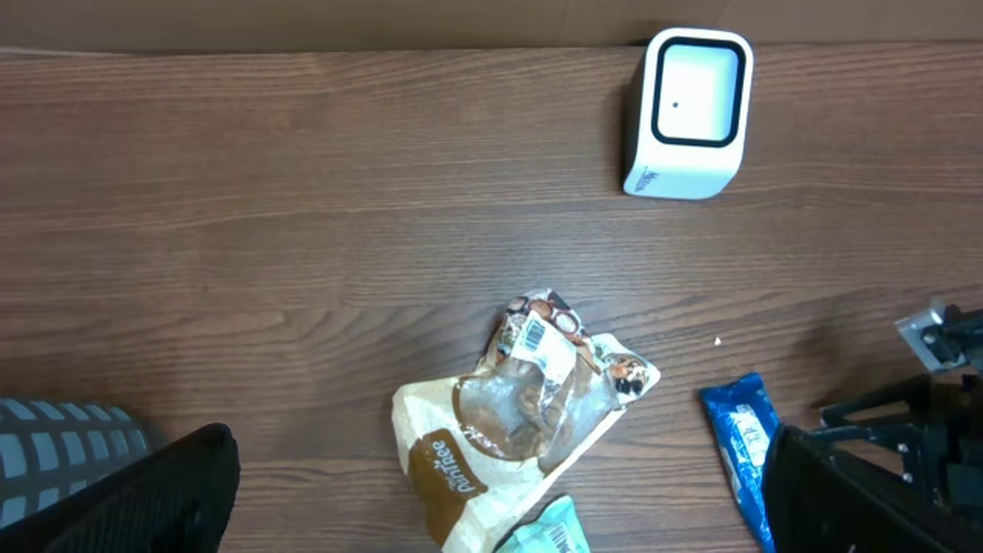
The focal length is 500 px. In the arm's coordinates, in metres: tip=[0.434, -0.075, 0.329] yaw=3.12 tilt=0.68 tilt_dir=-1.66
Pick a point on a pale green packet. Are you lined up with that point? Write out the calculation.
Pale green packet: pixel (550, 532)
Where the gripper would land if lowered straight down: (467, 409)
Error right in the image ≈ 0.066 m
Error up in the image ≈ -0.093 m
Image right, in the arm's axes = (cos(yaw), sin(yaw)) = (cos(3.12), sin(3.12)) = (-1.000, 0.022)
Image up, in the arm's axes = (-sin(yaw), cos(yaw)) = (-0.022, -1.000)
Move = error right × image right + error up × image up = 0.066 × (-1.000, 0.022) + (-0.093) × (-0.022, -1.000) = (-0.064, 0.094) m
Target = tip + move = (0.434, -0.075) + (-0.064, 0.094) = (0.370, 0.019) m
Length of the move = √((-0.064)² + 0.094²) = 0.114 m
Lined up (within 0.02 m)? 0.114 ≥ 0.02, so no
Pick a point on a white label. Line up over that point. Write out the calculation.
White label: pixel (541, 347)
Where the gripper would land if lowered straight down: (467, 409)
Error right in the image ≈ 0.056 m
Error up in the image ≈ 0.047 m
Image right, in the arm's axes = (cos(yaw), sin(yaw)) = (cos(3.12), sin(3.12)) = (-1.000, 0.022)
Image up, in the arm's axes = (-sin(yaw), cos(yaw)) = (-0.022, -1.000)
Move = error right × image right + error up × image up = 0.056 × (-1.000, 0.022) + 0.047 × (-0.022, -1.000) = (-0.057, -0.046) m
Target = tip + move = (0.434, -0.075) + (-0.057, -0.046) = (0.377, -0.121) m
Length of the move = √((-0.057)² + (-0.046)²) = 0.073 m
Already lined up (within 0.02 m)? 0.073 ≥ 0.02, so no
